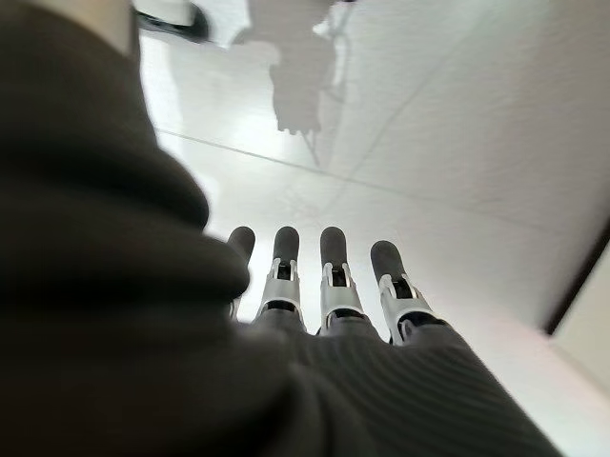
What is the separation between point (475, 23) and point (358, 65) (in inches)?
6.49

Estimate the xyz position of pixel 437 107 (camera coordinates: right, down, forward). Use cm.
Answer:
(25.0, -19.8, 45.5)

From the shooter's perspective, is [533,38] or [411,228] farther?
[411,228]

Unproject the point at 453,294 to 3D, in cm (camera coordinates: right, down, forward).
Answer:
(36.3, 13.6, 60.0)

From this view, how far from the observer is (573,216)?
0.512 meters

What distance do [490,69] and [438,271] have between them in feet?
1.192

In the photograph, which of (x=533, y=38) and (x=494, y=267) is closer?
(x=533, y=38)

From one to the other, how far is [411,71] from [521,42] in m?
0.150

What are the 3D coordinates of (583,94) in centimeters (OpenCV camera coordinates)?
(45.4, -20.4, 41.1)

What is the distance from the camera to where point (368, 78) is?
0.444 m

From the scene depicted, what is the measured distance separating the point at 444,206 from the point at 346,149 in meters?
0.215

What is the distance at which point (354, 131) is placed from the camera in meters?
0.486

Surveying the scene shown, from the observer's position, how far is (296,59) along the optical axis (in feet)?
1.445

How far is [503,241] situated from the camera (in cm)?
54.8

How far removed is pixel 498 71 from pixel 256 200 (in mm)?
432

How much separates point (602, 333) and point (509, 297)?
0.489 ft

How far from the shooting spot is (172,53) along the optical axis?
0.449m

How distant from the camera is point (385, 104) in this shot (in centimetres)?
46.0

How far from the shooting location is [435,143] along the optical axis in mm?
482

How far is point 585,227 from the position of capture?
517 mm
